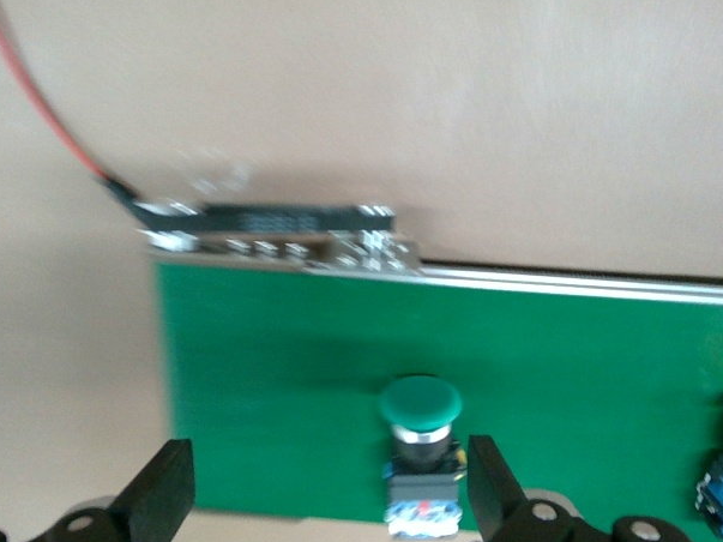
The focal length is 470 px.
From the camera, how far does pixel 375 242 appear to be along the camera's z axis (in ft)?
0.832

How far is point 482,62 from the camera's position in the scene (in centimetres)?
25.7

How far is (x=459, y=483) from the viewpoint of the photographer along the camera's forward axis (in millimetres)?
251

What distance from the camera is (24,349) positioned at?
32.7 cm

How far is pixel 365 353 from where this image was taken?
23.7 cm

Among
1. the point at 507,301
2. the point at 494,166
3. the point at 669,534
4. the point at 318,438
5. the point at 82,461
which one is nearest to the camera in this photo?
the point at 669,534

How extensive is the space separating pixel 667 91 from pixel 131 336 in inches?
14.41

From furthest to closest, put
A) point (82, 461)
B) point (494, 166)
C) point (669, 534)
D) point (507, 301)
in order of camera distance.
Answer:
point (82, 461), point (494, 166), point (507, 301), point (669, 534)

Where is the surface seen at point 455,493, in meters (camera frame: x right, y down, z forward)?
(0.048, 0.113, 0.235)

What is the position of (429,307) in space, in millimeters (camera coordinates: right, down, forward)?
(33, 18, 228)

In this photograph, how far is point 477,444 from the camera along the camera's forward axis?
0.459ft

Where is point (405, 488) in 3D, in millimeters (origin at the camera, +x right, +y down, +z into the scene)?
(23, 112, 237)

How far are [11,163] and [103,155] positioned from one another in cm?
6.0

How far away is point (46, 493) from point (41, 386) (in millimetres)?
98

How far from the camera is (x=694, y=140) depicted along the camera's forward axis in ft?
0.868

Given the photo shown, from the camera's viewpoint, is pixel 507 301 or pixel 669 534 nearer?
pixel 669 534

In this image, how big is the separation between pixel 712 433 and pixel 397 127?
235 mm

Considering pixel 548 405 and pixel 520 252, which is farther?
pixel 520 252

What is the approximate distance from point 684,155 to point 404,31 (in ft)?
0.578

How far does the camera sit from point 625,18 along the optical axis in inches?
9.74

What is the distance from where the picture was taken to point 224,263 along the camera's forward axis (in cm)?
23.0

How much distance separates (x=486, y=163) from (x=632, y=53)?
0.315ft

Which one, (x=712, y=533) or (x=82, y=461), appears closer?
(x=712, y=533)
